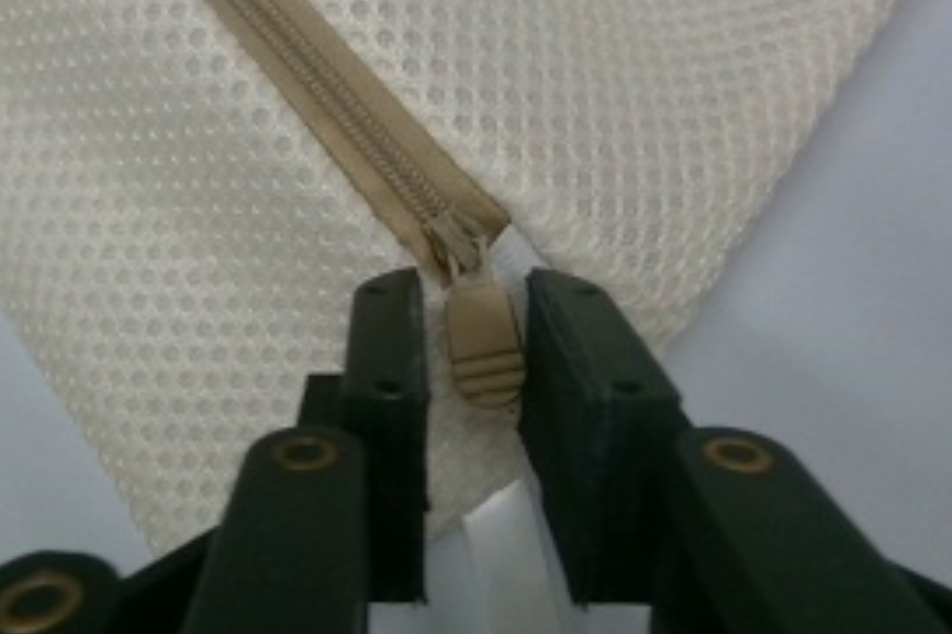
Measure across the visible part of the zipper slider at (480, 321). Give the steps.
Real span: about 2.5 cm
Opposite edges: (463, 220), (494, 403)
Span in the image = sqrt((494 - 463)^2 + (403 - 220)^2) = 186 px
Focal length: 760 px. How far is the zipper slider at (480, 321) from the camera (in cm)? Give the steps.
Depth = focal length * real span / span in the image = 760 * 2.5 / 186 = 10.2 cm
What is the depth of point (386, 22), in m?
0.109
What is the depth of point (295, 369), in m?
0.114
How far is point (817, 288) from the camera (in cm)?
12.8
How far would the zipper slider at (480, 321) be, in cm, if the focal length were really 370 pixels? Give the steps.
Depth = focal length * real span / span in the image = 370 * 2.5 / 186 = 5.0 cm
